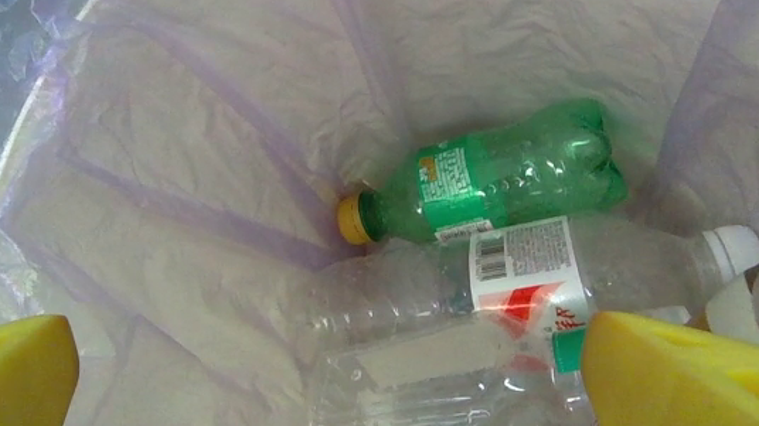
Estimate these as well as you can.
### How far in the gripper's pointing direction does the bin at (220, 47) lie beyond the fingertips?
a) 15.3 cm
b) 60.4 cm
c) 30.4 cm
d) 7.7 cm
a

### Which way should you move, and how far in each direction, so you point directly at the bin at (220, 47)?
a) left by 4.3 cm; up by 0.4 cm
b) right by 4.3 cm; up by 0.4 cm
a

